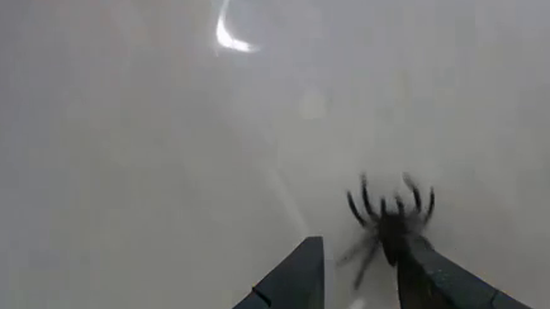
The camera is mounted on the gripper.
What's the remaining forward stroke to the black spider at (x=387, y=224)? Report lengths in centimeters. 1.4 centimetres.
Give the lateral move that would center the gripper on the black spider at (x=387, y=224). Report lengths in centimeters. 0.6 centimetres to the right.
